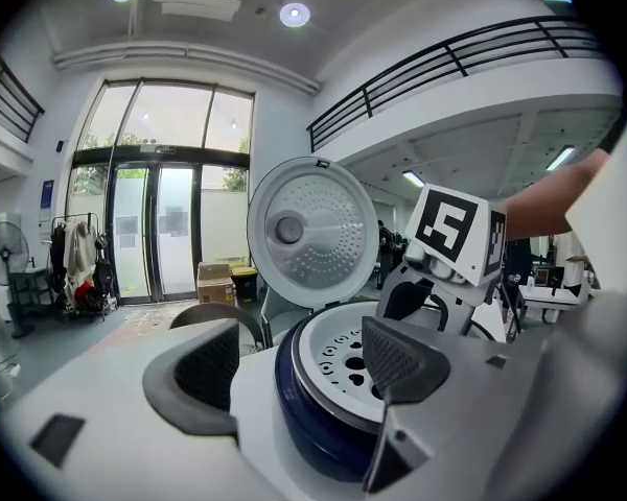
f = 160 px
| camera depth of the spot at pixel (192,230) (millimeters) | 2546 |
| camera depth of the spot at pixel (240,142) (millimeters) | 2932 |
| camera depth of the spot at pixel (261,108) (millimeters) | 2880 |
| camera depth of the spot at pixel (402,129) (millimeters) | 1752 |
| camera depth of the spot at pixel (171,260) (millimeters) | 2354 |
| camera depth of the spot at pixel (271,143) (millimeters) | 3116 |
